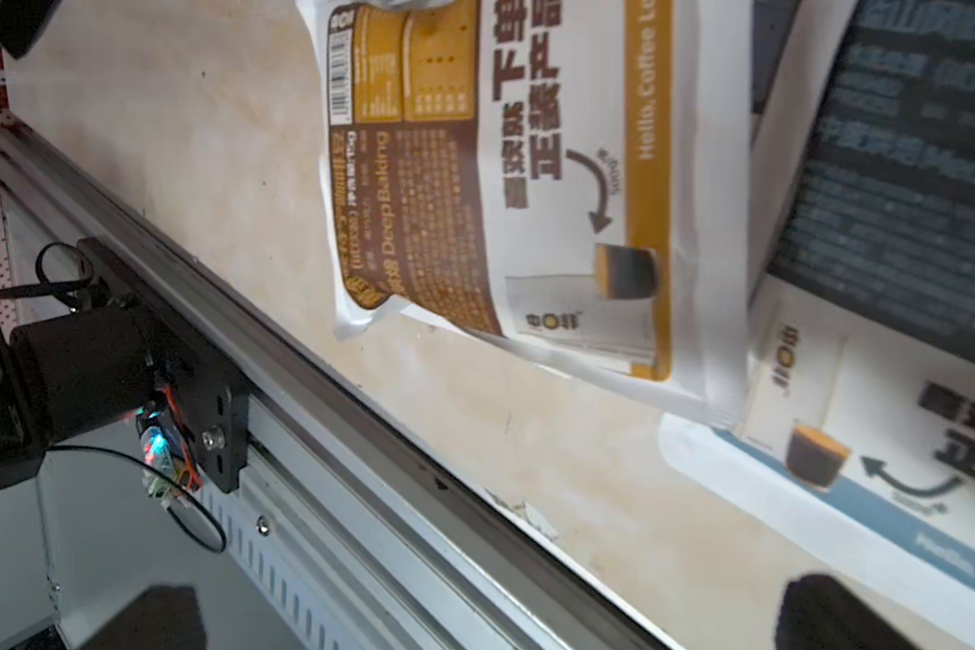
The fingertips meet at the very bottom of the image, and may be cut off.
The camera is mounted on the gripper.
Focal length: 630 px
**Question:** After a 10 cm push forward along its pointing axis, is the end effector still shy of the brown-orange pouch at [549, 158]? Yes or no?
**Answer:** no

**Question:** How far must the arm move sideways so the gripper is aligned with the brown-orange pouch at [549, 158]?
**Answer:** That's 0.5 in to the right.

